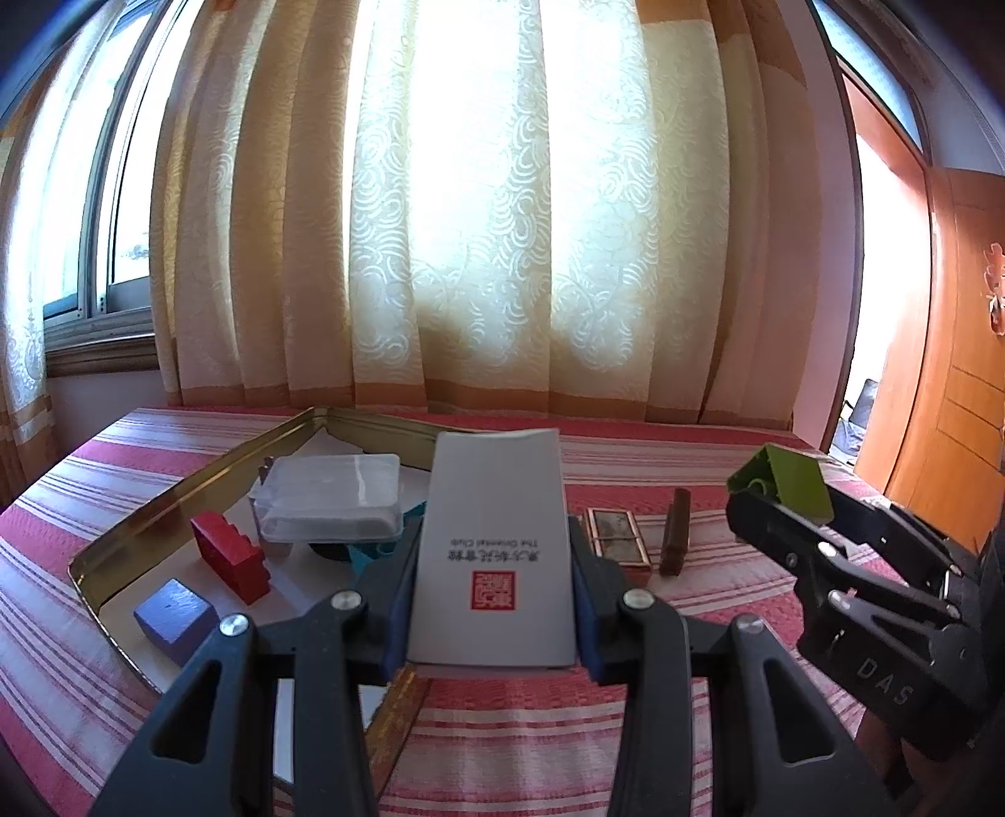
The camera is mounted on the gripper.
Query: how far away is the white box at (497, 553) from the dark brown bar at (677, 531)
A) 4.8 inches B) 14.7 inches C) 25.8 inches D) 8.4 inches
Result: D
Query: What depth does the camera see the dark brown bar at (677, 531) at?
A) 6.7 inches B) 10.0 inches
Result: B
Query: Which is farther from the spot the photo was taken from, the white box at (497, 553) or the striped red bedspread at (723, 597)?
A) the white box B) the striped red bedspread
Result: B
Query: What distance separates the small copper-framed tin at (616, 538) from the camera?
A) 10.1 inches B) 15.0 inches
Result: A
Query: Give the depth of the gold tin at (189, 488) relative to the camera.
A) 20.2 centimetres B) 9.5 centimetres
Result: A
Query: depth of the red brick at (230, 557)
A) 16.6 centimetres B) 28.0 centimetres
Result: A
